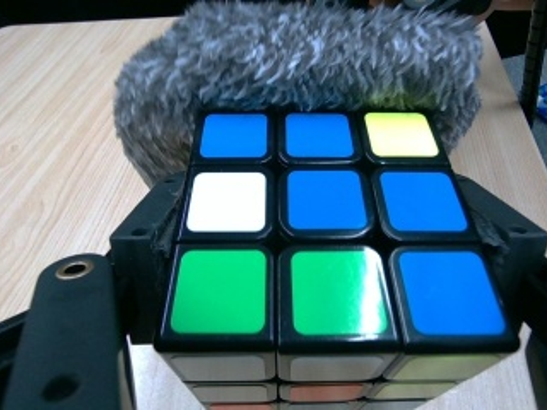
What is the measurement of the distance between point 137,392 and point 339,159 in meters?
0.167

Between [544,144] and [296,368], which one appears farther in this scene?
[544,144]

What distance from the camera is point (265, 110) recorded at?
93mm

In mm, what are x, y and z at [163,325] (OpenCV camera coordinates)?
(-19, 20, 64)

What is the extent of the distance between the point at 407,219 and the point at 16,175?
0.331 m

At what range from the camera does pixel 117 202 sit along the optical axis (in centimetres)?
27.2

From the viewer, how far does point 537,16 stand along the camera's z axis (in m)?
0.255

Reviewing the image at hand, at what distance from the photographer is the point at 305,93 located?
9.3cm

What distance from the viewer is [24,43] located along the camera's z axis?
1.534ft

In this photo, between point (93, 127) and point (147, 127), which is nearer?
point (147, 127)

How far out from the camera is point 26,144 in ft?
1.088

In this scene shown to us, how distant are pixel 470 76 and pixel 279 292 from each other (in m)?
0.081

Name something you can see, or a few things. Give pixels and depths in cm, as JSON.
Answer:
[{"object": "puzzle cube", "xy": [334, 229], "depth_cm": 7.4}]

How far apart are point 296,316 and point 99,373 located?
30 millimetres

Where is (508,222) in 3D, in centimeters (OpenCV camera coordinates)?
(4.8, 0.4, 7.4)

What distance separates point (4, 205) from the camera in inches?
11.21

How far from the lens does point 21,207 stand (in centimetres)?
28.1
